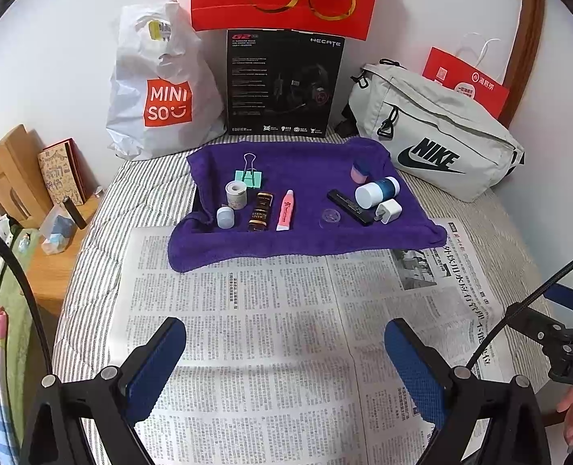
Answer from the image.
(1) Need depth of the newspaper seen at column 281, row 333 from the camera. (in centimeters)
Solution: roughly 24.7cm
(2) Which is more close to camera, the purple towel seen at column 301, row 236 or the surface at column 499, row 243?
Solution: the purple towel seen at column 301, row 236
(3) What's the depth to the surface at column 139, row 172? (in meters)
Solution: roughly 0.406m
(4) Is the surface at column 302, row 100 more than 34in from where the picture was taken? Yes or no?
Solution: no
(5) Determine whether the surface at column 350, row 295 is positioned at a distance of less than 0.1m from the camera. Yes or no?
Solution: no
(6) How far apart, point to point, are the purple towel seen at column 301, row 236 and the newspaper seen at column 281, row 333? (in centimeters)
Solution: roughly 11.4cm
